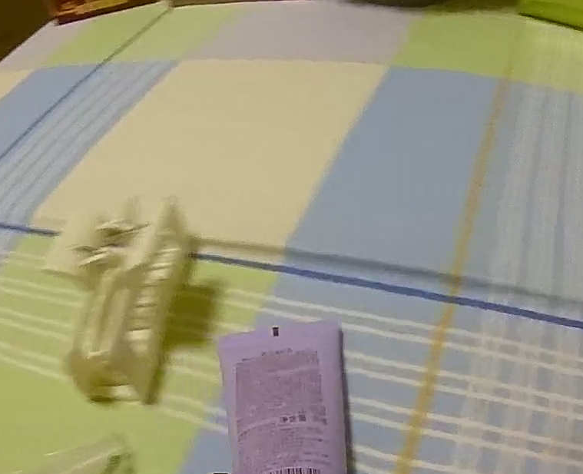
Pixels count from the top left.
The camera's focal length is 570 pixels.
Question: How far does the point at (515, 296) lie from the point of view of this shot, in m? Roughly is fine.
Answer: 0.21 m.

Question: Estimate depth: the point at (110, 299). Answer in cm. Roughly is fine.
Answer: 19 cm.

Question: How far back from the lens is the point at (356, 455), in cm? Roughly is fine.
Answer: 17 cm.

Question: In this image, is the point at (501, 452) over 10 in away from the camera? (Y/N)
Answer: N.

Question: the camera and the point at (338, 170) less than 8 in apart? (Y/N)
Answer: N.

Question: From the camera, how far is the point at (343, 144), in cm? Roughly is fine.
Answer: 29 cm.

